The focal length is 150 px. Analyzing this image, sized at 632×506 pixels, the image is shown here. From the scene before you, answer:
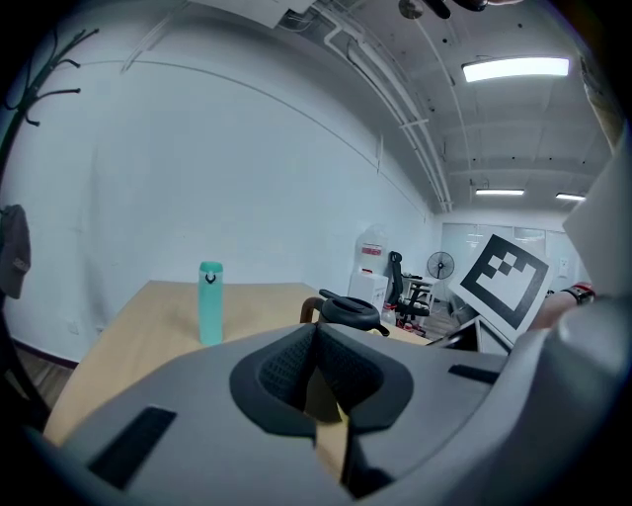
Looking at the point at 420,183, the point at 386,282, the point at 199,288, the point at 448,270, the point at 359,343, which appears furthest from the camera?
the point at 448,270

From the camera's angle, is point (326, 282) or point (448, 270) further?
point (448, 270)

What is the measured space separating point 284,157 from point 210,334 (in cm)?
115.5

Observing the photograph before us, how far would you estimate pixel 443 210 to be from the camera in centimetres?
412.8

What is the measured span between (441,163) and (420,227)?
1593 millimetres

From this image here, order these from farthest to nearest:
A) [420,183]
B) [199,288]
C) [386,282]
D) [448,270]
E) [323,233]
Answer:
[448,270]
[420,183]
[386,282]
[323,233]
[199,288]

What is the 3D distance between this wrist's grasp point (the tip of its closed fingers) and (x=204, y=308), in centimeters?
38.1

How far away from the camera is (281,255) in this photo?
3.530 feet

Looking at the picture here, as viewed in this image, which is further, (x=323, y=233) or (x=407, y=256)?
(x=407, y=256)

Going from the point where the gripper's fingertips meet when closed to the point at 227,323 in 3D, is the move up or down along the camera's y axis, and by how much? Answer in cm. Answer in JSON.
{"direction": "down", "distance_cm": 20.4}

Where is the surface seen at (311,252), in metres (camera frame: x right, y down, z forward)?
(-0.048, 0.018, 1.248)

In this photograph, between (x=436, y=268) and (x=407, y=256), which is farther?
(x=436, y=268)

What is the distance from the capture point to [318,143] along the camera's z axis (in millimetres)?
1193

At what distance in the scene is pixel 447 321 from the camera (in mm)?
2646

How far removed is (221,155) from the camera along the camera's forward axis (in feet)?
2.446

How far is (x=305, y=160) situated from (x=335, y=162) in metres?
0.360

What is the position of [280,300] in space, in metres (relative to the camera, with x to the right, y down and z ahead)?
(-0.190, 0.265, 0.751)

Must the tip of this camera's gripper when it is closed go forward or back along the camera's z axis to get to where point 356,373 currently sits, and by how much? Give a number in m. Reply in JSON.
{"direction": "back", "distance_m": 0.044}

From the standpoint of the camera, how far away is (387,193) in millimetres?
2036

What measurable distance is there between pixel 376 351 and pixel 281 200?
1095 mm

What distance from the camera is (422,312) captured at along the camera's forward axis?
193.2 cm

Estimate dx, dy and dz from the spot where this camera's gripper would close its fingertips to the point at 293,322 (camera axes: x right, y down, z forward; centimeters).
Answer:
(-9.9, 22.7, 43.5)

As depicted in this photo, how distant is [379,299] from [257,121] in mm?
1971

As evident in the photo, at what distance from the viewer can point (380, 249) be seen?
4.855ft

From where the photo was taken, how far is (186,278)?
692 millimetres

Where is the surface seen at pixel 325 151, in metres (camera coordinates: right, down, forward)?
(0.075, -0.918, 1.250)

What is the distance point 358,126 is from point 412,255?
273.4 cm
